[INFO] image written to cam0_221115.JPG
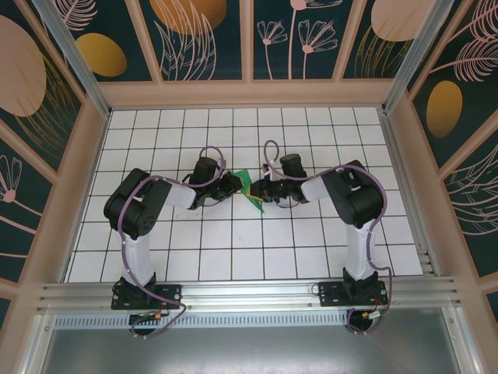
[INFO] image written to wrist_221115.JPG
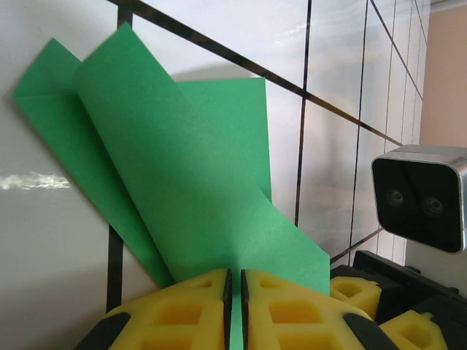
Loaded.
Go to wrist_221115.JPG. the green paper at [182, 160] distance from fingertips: 46 millimeters
